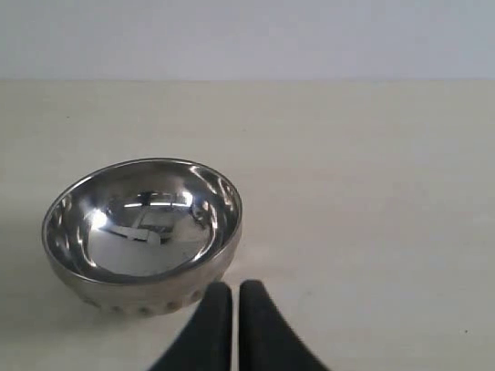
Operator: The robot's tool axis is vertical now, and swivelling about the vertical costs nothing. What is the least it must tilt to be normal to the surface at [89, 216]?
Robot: 49 deg
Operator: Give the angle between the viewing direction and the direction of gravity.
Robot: 54 deg
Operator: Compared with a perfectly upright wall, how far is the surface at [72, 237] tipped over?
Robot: 39 deg
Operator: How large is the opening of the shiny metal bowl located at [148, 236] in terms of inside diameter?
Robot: 5 inches
